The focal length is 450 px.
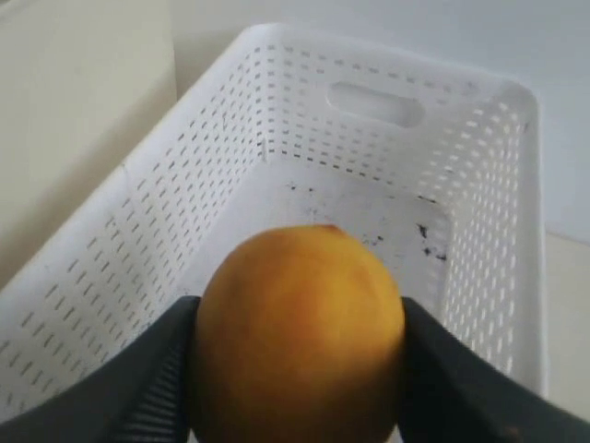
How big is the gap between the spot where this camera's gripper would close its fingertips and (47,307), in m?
0.08

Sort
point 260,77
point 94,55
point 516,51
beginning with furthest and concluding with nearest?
point 260,77 > point 516,51 > point 94,55

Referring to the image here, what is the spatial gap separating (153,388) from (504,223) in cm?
15.0

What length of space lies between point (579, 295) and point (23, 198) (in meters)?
0.27

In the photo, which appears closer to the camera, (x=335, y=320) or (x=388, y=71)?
(x=335, y=320)

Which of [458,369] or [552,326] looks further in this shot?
[552,326]

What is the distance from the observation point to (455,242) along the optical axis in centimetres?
24.9

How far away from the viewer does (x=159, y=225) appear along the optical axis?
0.19 metres

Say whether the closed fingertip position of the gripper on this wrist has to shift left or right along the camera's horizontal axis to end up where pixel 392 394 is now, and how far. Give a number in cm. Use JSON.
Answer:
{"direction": "right", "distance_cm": 2.1}

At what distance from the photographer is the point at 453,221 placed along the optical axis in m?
0.26

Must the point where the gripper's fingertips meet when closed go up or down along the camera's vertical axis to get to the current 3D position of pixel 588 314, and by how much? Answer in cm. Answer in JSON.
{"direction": "down", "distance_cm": 2.6}

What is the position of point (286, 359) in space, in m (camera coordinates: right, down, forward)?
(-0.001, 0.029, 0.084)

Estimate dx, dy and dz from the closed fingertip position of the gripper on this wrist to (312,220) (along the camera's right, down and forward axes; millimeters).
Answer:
(12, -22, 142)

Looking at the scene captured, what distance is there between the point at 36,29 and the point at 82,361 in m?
0.12

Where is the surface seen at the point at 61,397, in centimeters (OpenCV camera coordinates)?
(-3.7, 3.0, 7.2)

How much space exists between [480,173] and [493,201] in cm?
3.7

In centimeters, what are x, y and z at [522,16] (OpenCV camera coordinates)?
(10.0, -8.2, 20.0)

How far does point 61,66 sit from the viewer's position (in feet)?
0.51

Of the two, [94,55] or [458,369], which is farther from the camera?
[94,55]

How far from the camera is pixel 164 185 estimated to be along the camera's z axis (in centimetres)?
18.9

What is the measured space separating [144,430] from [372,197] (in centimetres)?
21.8

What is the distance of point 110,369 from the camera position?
3.18 inches

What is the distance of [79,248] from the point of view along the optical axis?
0.486 ft

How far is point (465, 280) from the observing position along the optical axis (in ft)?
0.68

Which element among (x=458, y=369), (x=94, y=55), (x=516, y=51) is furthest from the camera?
(x=516, y=51)

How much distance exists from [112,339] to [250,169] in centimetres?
13.3

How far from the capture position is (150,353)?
0.09 metres
